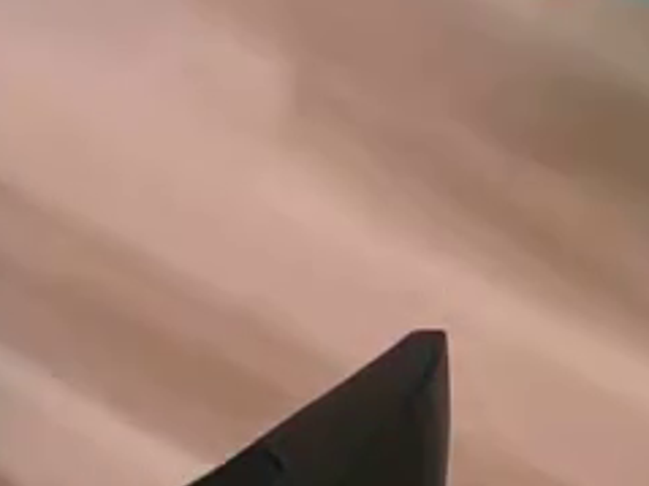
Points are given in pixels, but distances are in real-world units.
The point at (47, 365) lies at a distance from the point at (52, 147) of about 2.8 inches.
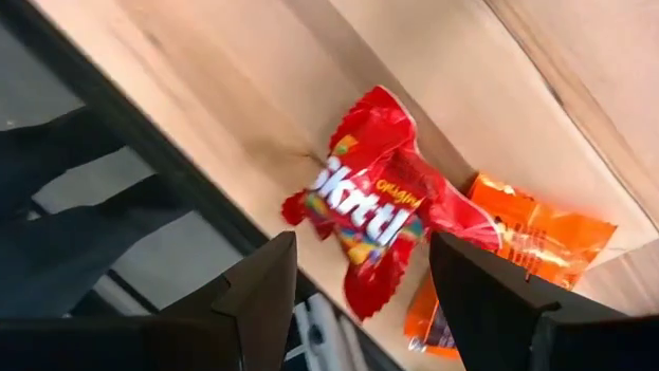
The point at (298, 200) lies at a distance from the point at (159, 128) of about 3.3 inches.
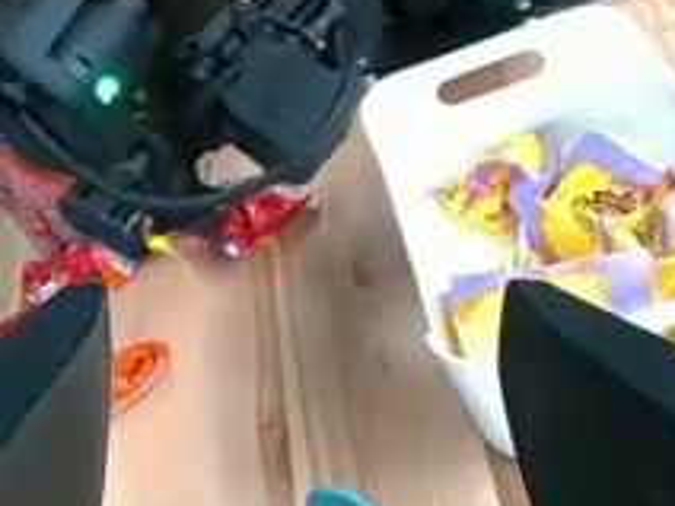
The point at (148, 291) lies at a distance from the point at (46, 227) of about 3.1 inches.
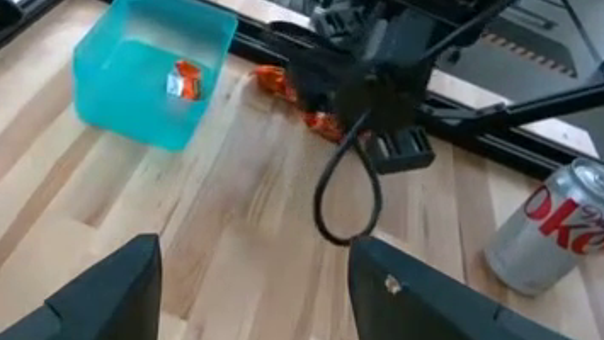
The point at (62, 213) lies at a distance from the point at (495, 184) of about 19.3 inches.
